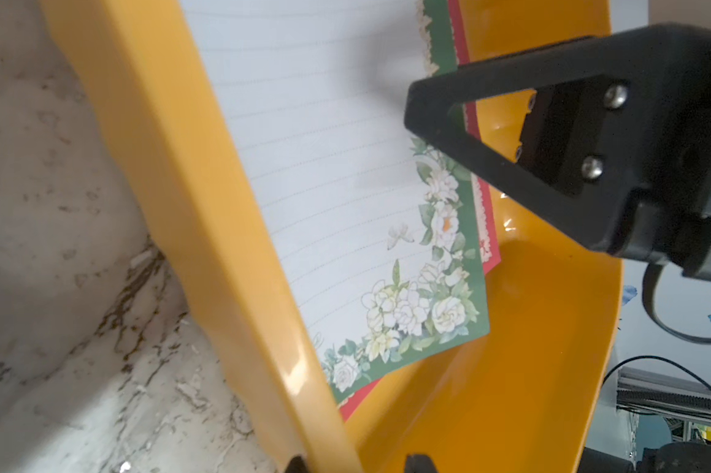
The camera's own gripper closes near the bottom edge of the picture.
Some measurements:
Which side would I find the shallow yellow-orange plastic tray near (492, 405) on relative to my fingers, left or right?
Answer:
Right
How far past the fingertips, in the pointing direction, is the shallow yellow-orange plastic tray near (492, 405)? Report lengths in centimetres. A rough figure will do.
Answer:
About 9 cm
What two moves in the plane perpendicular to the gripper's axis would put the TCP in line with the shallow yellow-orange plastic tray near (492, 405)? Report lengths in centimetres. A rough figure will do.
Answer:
7 cm to the right; 8 cm down
